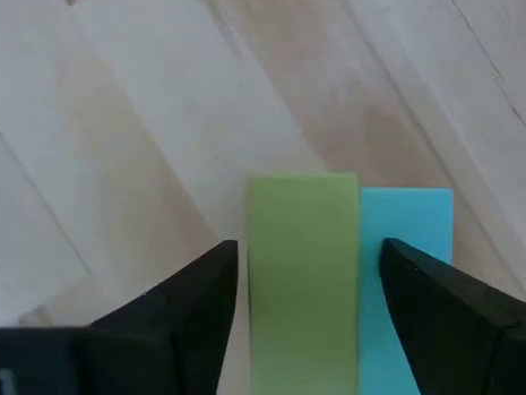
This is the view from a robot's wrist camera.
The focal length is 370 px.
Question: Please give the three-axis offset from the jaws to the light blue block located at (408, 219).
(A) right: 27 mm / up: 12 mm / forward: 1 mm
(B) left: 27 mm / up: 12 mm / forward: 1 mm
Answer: A

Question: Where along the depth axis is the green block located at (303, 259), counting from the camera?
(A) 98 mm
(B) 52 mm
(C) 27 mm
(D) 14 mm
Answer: A

